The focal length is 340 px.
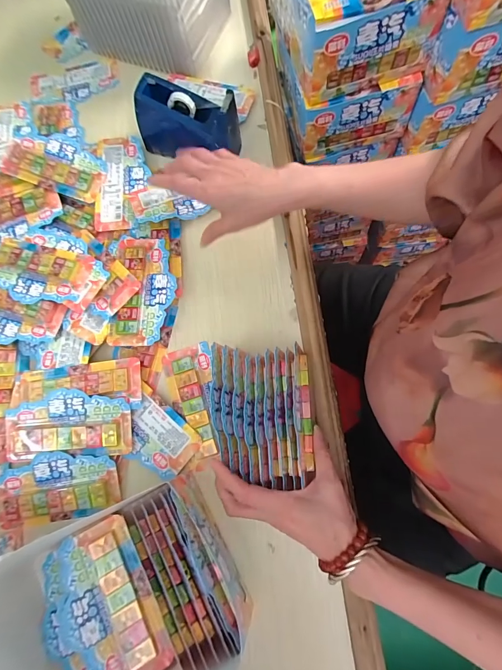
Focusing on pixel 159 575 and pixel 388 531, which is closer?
pixel 159 575

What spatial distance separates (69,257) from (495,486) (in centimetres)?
47.5

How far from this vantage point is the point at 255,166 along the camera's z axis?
366 millimetres

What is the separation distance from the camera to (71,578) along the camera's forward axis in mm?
339

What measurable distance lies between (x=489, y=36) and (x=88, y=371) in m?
0.580

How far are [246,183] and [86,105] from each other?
385mm

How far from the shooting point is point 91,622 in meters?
0.329

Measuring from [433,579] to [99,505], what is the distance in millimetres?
336

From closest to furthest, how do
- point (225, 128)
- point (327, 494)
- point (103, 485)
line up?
1. point (327, 494)
2. point (103, 485)
3. point (225, 128)

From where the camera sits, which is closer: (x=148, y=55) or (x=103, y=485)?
(x=103, y=485)

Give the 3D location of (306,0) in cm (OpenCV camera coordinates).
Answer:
(5.9, -35.5, 36.1)

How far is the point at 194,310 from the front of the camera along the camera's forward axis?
1.449ft

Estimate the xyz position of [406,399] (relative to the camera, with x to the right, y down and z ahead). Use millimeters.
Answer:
(121, 50, 264)

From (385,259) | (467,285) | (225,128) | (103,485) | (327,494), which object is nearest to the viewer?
(467,285)

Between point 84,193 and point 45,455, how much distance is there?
34.8 centimetres

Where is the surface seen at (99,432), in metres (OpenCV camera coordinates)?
(-0.172, 0.110, 0.385)

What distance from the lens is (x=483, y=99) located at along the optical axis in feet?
1.453

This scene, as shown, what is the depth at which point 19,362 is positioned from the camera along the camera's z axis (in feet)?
1.420

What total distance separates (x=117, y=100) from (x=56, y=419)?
506mm

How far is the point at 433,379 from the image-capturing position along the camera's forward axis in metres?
0.245

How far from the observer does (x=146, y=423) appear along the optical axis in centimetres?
40.1

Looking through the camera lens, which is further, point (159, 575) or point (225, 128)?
point (225, 128)

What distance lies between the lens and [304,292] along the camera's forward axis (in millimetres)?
423
